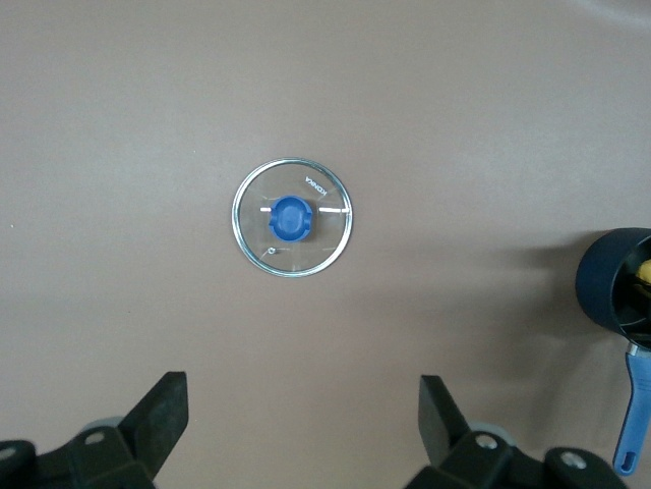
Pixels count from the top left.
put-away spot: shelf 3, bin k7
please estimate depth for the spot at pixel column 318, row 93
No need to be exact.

0.56 m.

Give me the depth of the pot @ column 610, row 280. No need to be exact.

0.51 m.

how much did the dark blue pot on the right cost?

i can't tell what it cost from a photo.

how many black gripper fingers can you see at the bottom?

two

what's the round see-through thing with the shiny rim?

it's a glass lid with a blue knob.

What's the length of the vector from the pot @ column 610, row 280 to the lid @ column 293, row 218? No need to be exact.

0.43 m.

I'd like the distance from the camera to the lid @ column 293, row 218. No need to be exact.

0.52 m.

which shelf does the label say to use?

shelf 3

